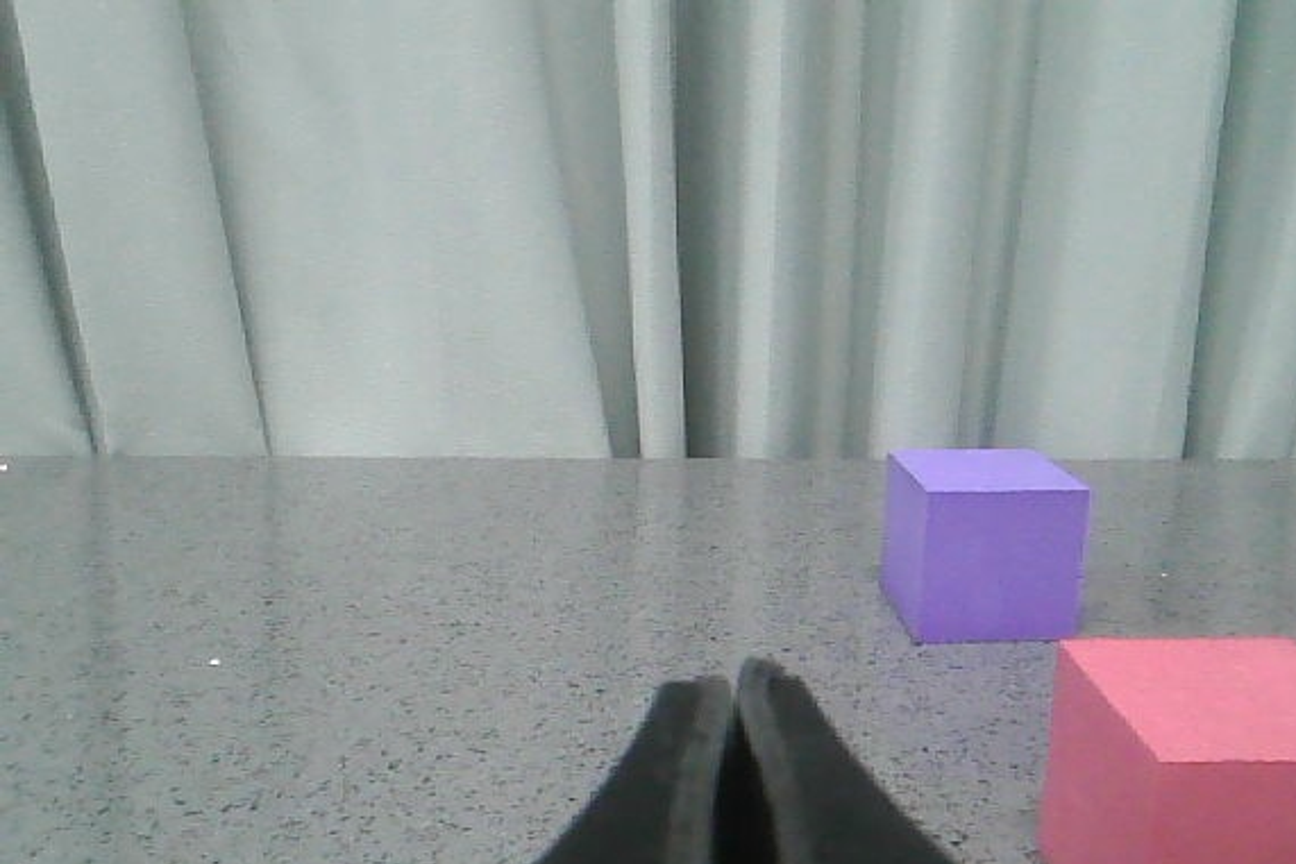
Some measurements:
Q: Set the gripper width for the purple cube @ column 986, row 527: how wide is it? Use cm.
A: About 7.8 cm
